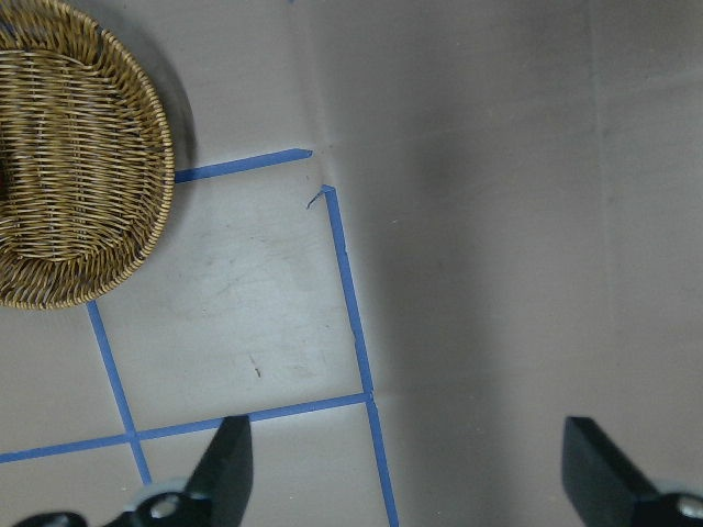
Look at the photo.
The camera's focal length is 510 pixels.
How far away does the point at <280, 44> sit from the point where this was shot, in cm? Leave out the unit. 41.3
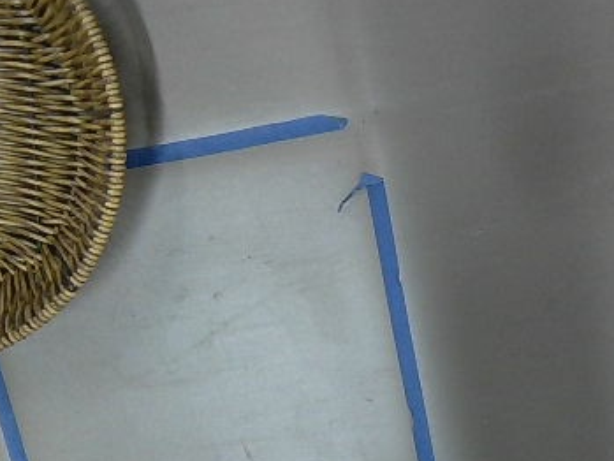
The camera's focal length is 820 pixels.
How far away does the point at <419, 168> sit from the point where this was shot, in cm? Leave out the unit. 44.3
